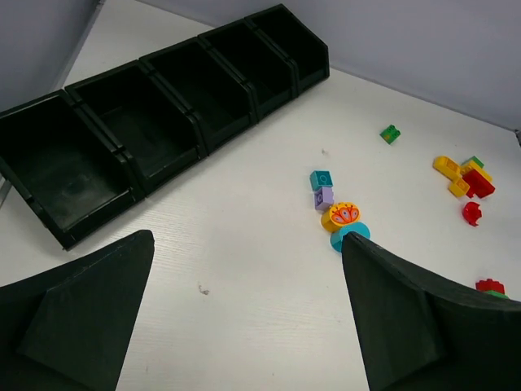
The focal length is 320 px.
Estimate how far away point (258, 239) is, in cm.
50.7
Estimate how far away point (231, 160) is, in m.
0.55
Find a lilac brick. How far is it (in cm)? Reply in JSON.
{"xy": [324, 201], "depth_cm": 54.1}
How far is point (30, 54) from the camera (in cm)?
48.0
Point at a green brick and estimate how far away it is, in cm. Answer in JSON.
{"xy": [391, 133], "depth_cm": 68.7}
